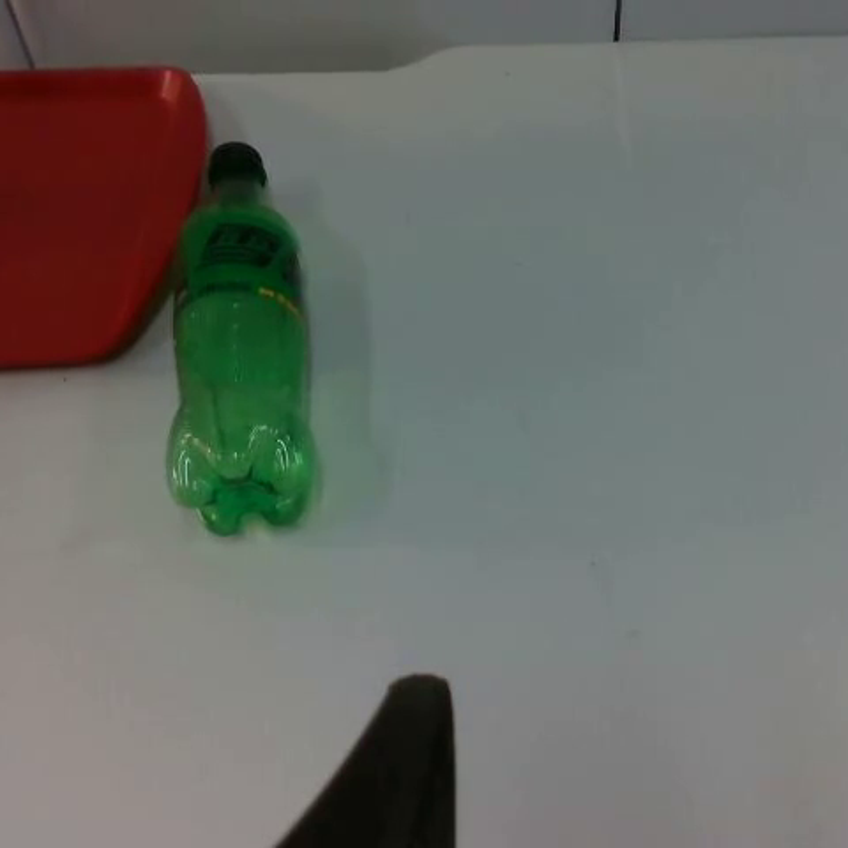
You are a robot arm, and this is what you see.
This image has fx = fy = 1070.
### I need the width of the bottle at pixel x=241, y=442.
5.9 cm

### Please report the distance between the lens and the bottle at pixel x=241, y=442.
44.7 cm

